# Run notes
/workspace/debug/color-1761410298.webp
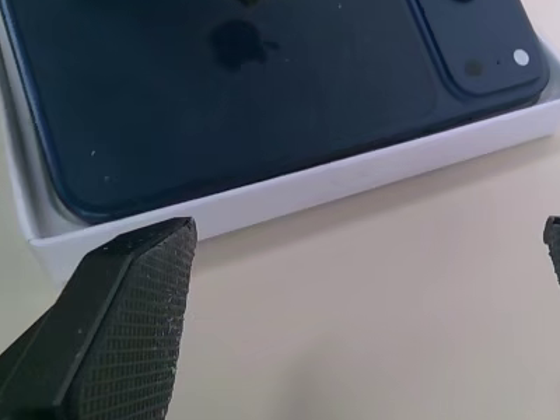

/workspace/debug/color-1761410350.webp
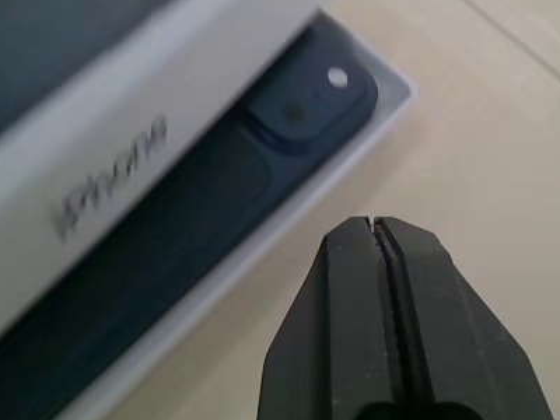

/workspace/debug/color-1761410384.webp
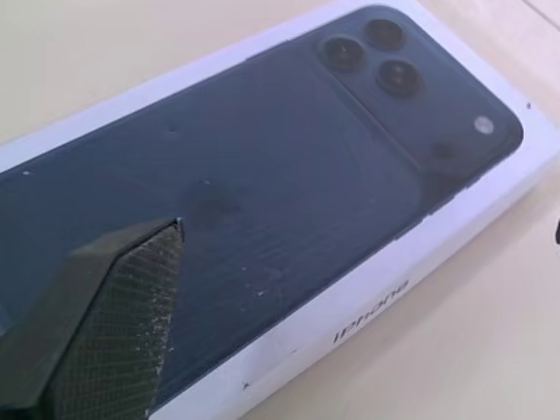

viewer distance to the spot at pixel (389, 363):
15.6 cm.
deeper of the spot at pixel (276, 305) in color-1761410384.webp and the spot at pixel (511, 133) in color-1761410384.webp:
The spot at pixel (511, 133) in color-1761410384.webp.
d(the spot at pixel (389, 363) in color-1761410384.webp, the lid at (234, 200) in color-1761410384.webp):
6.4 cm.
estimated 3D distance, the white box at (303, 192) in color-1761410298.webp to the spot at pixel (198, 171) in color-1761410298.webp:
3.2 cm.
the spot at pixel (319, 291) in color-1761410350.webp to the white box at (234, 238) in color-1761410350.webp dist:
6.5 cm.
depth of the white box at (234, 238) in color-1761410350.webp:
13.6 cm.
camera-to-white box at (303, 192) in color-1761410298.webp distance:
15.8 cm.
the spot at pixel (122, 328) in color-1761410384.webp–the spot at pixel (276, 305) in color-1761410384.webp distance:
6.8 cm.
